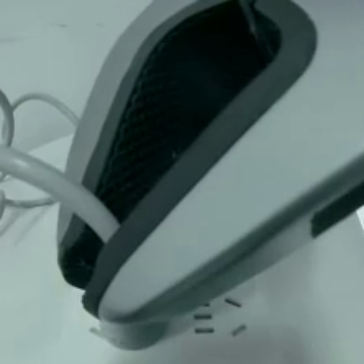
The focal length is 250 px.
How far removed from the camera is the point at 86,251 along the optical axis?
77 millimetres

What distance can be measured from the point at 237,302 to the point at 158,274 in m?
0.05

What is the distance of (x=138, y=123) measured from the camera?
9.7 centimetres

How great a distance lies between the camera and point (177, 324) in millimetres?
85

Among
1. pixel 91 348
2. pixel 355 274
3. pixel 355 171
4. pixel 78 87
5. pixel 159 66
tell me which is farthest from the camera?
pixel 78 87

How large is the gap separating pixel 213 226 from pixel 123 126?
0.06 metres

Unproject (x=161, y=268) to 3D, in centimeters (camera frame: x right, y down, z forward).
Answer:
(-0.5, 2.0, 5.7)

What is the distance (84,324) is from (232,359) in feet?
0.20

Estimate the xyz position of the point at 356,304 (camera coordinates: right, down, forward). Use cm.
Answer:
(11.5, 7.0, 12.8)

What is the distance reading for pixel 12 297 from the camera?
124 mm

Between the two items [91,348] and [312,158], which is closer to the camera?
[312,158]

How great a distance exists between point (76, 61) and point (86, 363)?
1.689ft

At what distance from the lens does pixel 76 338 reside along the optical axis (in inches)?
3.02

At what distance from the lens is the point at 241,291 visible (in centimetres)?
9.9

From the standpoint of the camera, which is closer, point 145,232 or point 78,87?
point 145,232

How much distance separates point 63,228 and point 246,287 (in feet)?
0.26

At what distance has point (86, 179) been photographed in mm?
82

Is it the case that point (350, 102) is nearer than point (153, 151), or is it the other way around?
point (350, 102)

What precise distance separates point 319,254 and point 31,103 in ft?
1.41

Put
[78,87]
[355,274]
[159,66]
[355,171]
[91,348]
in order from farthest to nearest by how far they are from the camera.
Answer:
[78,87] > [355,274] > [159,66] > [91,348] > [355,171]

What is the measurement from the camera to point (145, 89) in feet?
0.32

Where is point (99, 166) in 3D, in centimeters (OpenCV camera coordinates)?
(-2.8, -0.6, 8.4)

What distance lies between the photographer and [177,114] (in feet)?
0.34
